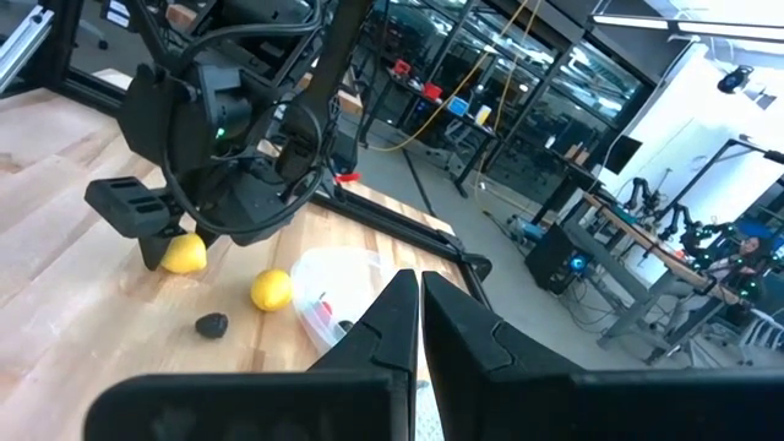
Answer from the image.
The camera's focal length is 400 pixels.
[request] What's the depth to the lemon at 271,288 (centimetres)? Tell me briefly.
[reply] Relative to the camera, the lemon at 271,288 sits at a depth of 40.6 centimetres.
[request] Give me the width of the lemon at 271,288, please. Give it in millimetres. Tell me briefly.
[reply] The width of the lemon at 271,288 is 39 millimetres.
